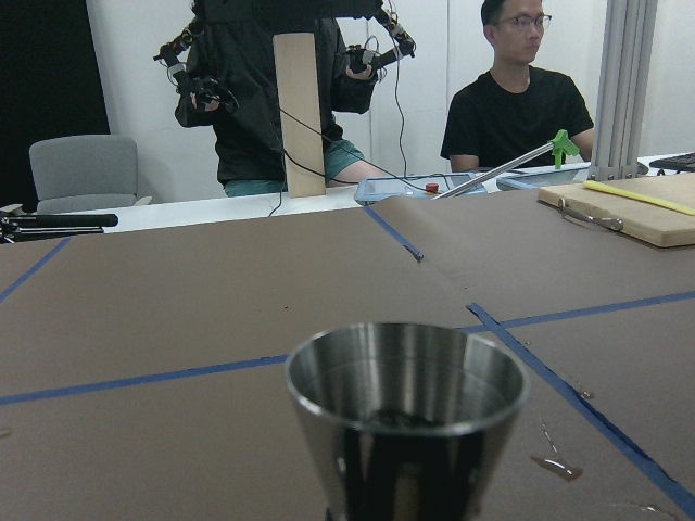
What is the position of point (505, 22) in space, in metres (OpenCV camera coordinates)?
(0.504, -0.774, 1.617)

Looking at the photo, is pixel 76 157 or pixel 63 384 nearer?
pixel 63 384

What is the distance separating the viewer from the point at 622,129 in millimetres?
748

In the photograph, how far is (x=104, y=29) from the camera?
2.173m

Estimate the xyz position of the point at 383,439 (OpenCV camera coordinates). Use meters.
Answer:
(0.010, 0.051, 0.147)

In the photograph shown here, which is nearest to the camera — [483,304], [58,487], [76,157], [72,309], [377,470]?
[377,470]

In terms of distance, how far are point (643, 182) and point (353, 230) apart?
0.416 m

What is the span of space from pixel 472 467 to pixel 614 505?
103 mm

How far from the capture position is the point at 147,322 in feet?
1.341

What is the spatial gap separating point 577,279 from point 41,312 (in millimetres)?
468

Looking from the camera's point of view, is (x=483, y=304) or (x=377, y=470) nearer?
(x=377, y=470)

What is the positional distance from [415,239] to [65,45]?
2142 millimetres

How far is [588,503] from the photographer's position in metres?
0.214

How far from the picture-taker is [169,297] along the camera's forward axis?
0.455 meters

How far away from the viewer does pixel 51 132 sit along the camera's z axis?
2.154 m

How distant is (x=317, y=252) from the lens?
0.551m

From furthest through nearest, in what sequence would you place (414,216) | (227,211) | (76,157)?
1. (76,157)
2. (227,211)
3. (414,216)

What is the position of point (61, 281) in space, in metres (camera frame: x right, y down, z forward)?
(-0.291, 0.019, 0.512)

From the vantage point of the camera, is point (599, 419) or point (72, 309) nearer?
point (599, 419)

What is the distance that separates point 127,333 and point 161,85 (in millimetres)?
2195

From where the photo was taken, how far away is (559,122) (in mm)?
1731

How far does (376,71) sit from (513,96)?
58.0 cm

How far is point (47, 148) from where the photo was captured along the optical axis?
6.833 feet
